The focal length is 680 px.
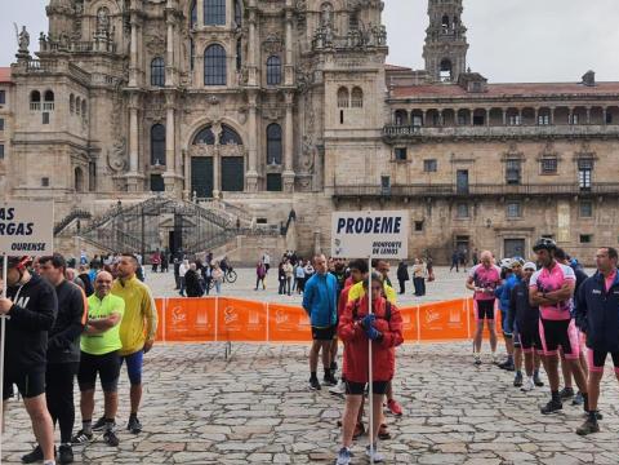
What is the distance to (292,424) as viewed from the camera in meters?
8.53

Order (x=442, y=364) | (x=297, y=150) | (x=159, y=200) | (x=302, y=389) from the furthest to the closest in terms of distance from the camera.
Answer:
(x=297, y=150) > (x=159, y=200) > (x=442, y=364) > (x=302, y=389)

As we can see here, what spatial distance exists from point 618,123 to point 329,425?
48095mm

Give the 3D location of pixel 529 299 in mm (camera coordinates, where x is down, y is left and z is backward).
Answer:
(903, -2986, -9137)

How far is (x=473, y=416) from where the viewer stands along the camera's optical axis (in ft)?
28.6

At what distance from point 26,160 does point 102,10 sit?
14855mm

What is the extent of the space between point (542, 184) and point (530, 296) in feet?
141

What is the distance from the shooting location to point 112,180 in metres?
56.9

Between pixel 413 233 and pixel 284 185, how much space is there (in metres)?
12.0

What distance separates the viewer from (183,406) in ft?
31.5

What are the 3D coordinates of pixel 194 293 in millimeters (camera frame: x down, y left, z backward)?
(1539, 2891, -17387)

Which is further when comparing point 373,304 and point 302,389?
point 302,389

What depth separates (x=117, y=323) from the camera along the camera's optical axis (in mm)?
7938

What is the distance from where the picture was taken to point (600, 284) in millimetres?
7936

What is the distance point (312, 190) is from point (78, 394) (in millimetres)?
44227

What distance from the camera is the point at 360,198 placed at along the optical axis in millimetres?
49493

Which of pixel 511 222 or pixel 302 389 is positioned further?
pixel 511 222

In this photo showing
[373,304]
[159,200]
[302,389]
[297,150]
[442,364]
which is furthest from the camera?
[297,150]

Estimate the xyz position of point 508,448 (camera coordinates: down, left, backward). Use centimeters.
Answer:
(236, -218, -736)

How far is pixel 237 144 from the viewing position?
57.9 meters

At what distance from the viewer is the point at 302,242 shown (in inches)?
1927

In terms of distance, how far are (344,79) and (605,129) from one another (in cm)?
1950

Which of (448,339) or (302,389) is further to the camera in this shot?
(448,339)
